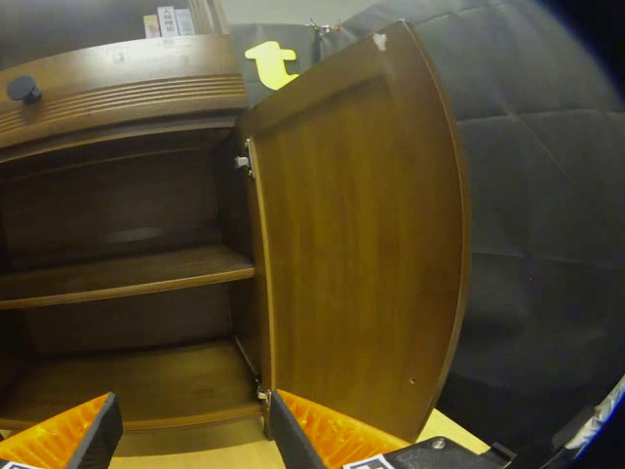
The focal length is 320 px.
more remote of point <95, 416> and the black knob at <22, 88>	the black knob at <22, 88>
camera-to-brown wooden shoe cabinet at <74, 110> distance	25 cm
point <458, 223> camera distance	15 cm
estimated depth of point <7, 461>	3 cm
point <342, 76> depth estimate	20 cm
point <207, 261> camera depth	46 cm
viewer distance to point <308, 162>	27 cm
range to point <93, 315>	58 cm
